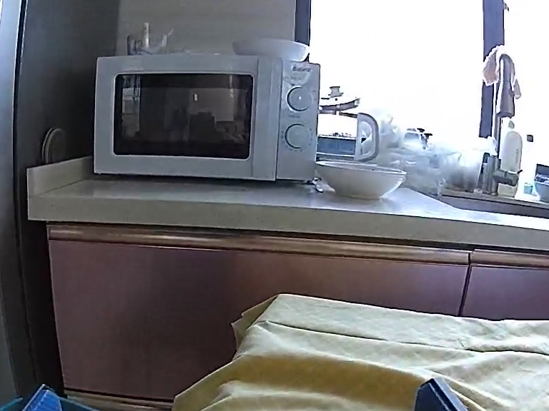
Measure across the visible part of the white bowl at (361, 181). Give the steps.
Actual size ≈ 16.1 cm
Edges: (316, 173), (397, 187)
Size in pixels = √((397 - 316)² + (187 - 173)²) = 82 px
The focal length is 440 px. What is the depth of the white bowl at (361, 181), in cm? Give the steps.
Distance from the camera = focal length · actual size / size in pixels = 440 · 16.1 / 82 = 86.4 cm
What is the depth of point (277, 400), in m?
0.321
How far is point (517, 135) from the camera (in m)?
1.123
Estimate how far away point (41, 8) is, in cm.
62.5
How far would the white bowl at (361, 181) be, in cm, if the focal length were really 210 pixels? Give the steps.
Distance from the camera = focal length · actual size / size in pixels = 210 · 16.1 / 82 = 41.2 cm
